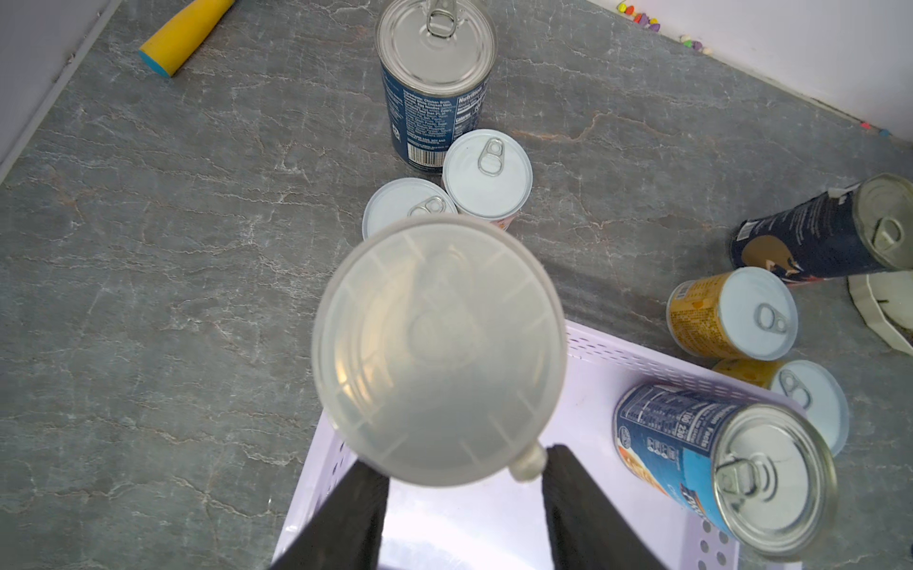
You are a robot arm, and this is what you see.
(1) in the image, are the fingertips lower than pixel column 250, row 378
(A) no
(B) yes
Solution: B
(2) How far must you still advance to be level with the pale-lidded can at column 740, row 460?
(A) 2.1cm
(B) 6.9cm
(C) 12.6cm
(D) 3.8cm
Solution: B
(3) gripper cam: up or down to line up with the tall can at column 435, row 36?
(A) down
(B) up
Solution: B
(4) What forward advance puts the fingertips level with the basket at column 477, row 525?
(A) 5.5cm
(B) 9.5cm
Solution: B
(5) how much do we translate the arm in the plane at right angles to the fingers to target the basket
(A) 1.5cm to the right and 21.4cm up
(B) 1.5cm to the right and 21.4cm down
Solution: B
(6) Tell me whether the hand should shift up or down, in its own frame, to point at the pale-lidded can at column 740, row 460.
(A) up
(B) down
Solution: B
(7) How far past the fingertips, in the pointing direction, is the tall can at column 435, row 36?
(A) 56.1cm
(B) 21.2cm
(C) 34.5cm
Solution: B
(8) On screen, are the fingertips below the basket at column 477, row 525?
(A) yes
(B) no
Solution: B
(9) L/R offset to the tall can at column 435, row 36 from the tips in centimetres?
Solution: 1.7cm to the left
